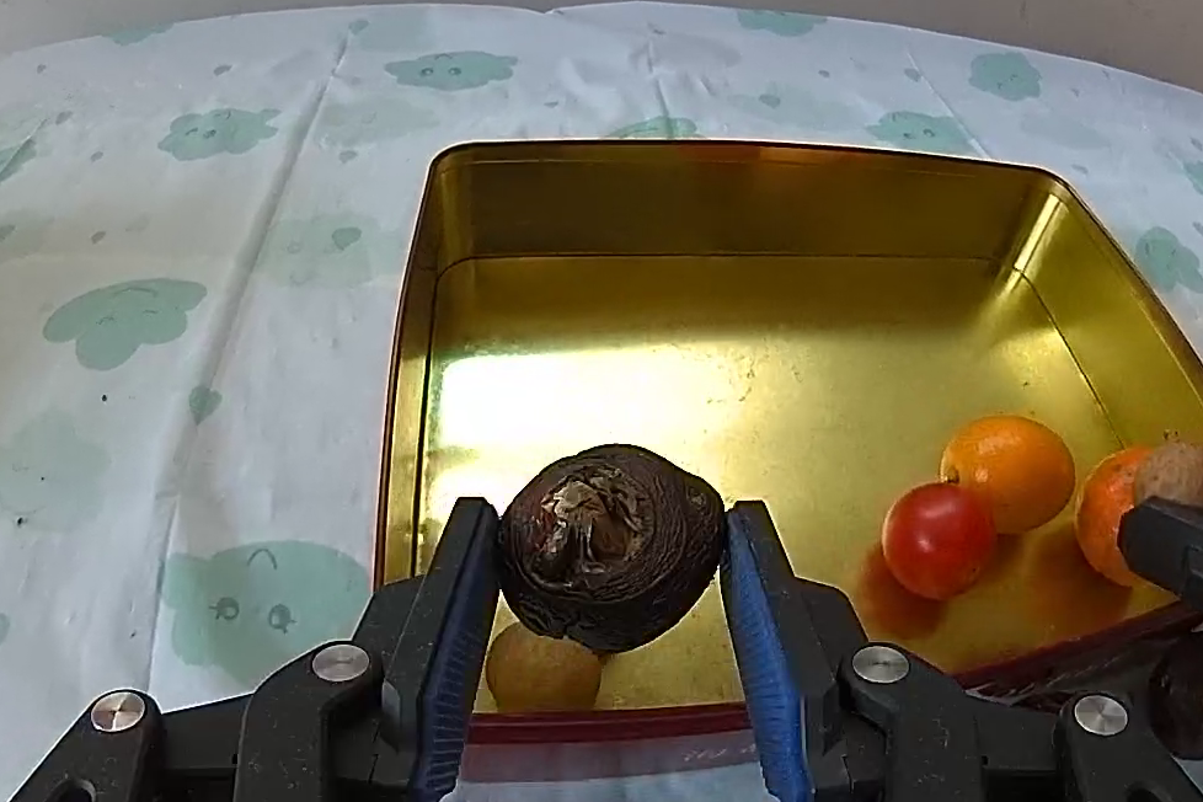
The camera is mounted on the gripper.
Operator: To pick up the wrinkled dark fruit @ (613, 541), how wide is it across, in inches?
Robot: Probably around 1.3 inches.
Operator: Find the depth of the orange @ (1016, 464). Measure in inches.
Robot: I'd say 7.2 inches.
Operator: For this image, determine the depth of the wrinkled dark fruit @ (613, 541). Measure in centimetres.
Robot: About 10.8 centimetres from the camera.
